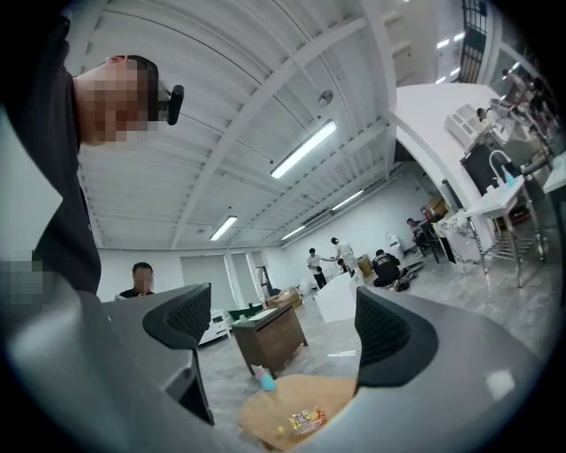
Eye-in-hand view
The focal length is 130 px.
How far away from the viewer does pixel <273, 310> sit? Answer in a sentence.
Seen from the camera, pixel <273, 310> lies at a depth of 1.61 m.

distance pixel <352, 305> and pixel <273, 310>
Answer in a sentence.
The straight-line distance between pixel <352, 305> and pixel <273, 310> is 1.35 m.

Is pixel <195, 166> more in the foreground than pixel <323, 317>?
Yes.

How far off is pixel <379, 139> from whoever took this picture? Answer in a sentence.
In camera coordinates, pixel <379, 139> has a depth of 2.37 m.

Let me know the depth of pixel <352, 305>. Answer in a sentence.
From where the picture was taken, pixel <352, 305> is about 1.88 m away.

